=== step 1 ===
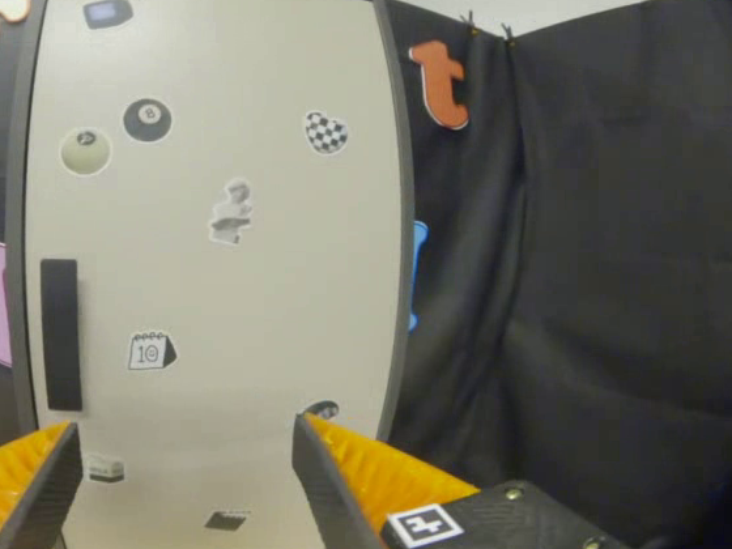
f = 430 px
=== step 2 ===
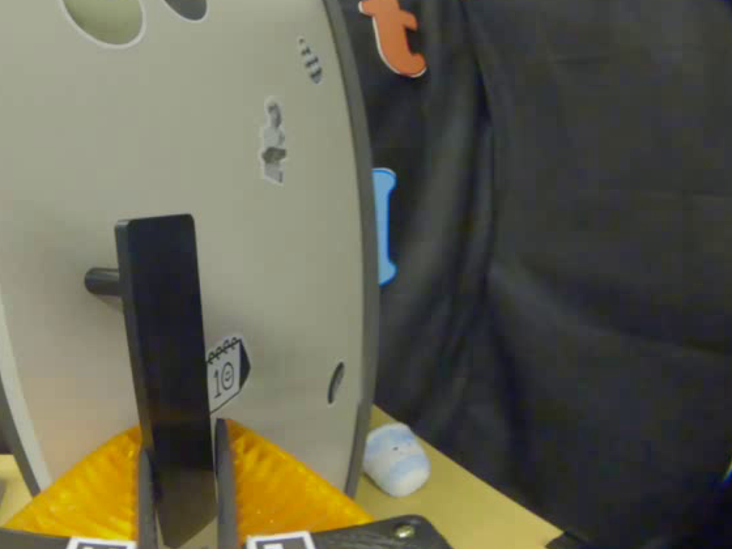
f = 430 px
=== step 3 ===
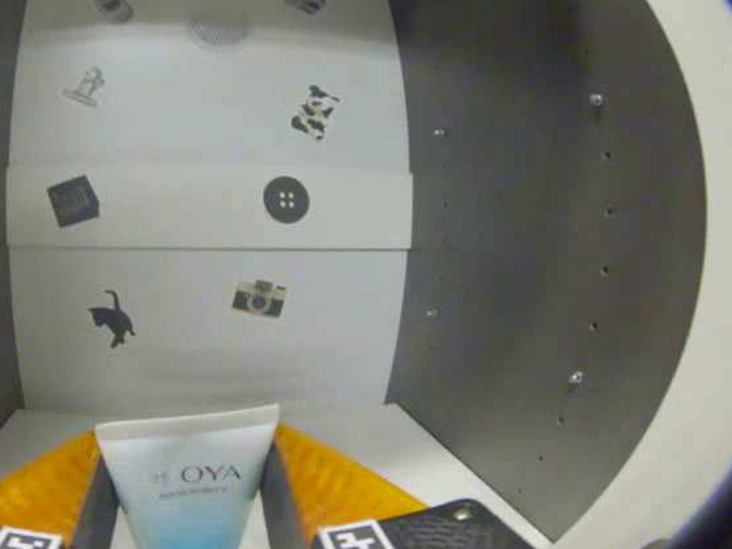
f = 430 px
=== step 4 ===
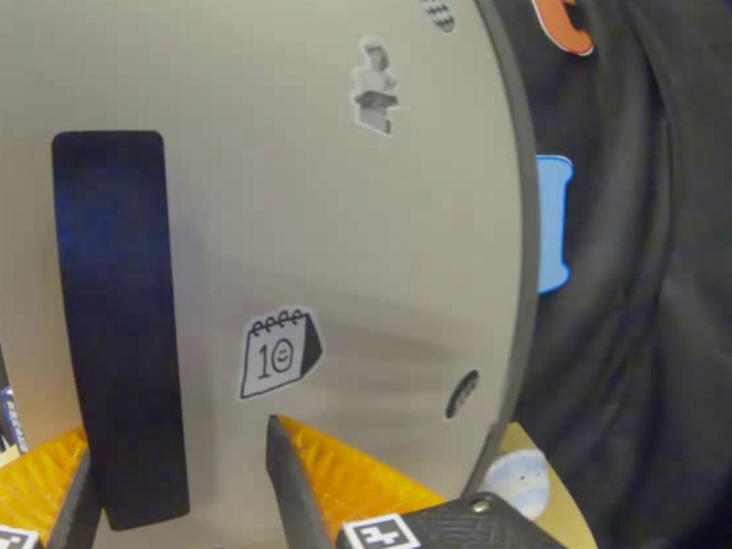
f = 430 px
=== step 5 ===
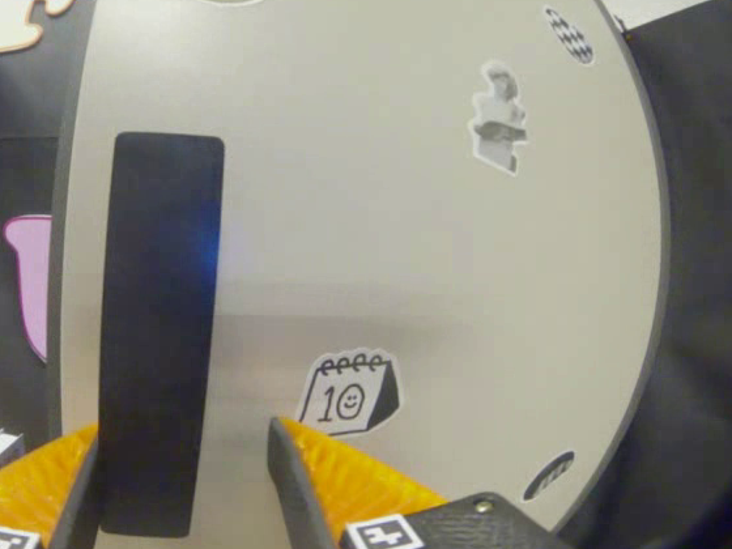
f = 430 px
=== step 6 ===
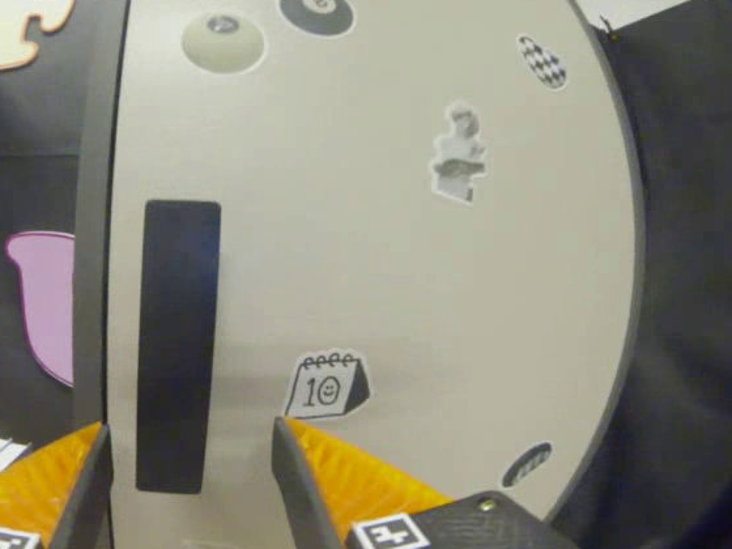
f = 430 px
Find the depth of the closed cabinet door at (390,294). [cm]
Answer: 16.7 cm
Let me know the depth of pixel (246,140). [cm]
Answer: 14.2 cm
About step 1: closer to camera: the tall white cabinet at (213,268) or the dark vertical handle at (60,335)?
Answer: the dark vertical handle
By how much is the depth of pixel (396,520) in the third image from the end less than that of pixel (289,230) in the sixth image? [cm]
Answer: 6.8 cm
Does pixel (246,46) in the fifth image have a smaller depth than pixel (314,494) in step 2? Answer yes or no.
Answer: no
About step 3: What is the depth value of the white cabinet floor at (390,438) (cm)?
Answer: 34.1 cm
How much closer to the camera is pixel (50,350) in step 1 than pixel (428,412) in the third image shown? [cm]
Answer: 12.0 cm
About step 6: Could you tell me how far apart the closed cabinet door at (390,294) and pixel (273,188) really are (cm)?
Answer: 6.3 cm
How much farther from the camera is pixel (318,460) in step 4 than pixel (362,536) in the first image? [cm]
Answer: 4.0 cm
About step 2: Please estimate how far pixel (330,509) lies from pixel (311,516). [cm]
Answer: 0.5 cm
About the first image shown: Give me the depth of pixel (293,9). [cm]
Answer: 31.2 cm
